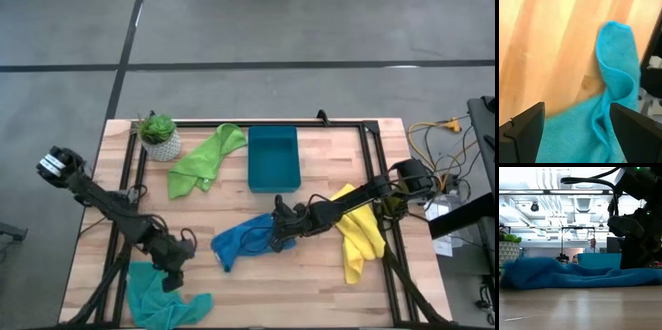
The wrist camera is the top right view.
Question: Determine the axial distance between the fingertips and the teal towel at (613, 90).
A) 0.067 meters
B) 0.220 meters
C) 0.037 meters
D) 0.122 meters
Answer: A

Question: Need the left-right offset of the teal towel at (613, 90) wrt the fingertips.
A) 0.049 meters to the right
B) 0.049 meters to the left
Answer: A

